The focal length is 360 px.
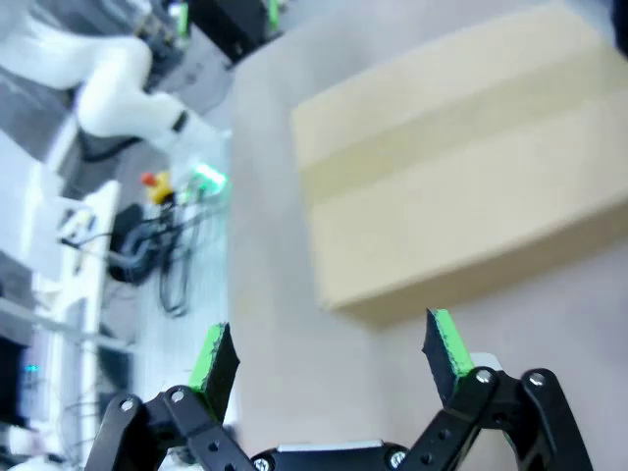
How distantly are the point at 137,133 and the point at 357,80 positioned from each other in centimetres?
48.0

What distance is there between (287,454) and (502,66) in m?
0.340

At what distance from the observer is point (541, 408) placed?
0.243 ft

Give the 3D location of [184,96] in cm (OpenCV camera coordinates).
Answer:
(-113.7, -128.1, 282.2)

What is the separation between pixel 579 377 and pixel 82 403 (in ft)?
3.051

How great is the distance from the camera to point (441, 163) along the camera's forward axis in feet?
0.876

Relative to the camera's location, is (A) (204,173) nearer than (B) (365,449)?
No

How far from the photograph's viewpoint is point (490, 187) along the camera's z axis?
0.779 ft

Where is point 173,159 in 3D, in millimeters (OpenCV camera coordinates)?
(-318, -187, 749)

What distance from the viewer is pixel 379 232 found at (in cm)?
27.4

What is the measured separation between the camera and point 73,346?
754mm

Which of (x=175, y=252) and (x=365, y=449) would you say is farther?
(x=175, y=252)

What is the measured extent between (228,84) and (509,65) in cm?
258.5

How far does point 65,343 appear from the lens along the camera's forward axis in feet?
2.557

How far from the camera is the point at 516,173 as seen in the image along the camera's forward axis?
0.229m

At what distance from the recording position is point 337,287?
0.276 metres

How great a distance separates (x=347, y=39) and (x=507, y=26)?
1.202 ft

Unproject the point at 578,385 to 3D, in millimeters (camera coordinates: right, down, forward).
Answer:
(225, 122, 228)

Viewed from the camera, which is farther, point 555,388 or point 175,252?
point 175,252

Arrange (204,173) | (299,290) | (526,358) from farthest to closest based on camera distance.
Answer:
(204,173)
(299,290)
(526,358)

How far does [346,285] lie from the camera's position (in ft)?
0.891

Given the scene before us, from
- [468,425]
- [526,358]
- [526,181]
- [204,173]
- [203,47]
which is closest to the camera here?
[468,425]

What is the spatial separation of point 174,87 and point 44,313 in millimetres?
2907
